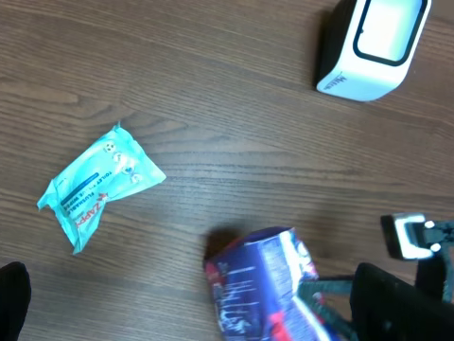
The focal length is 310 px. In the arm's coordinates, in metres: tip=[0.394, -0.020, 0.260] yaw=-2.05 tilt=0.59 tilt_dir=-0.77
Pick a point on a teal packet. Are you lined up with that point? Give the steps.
Teal packet: at (113, 170)
Going straight down, the gripper lands at: (141, 223)
Gap right in the image ≈ -0.032 m
Gap up in the image ≈ 0.057 m
Image right, in the arm's axes = (cos(yaw), sin(yaw)) = (cos(-2.05), sin(-2.05)) = (-0.461, -0.887)
Image up, in the arm's axes = (-sin(yaw), cos(yaw)) = (0.887, -0.461)
Move = gap right × image right + gap up × image up = -0.032 × (-0.461, -0.887) + 0.057 × (0.887, -0.461) = (0.065, 0.002) m
Target = tip + move = (0.394, -0.020) + (0.065, 0.002) = (0.459, -0.018) m
Length of the move = √(0.065² + 0.002²) = 0.065 m
Lined up (within 0.02 m)? 0.065 ≥ 0.02, so no
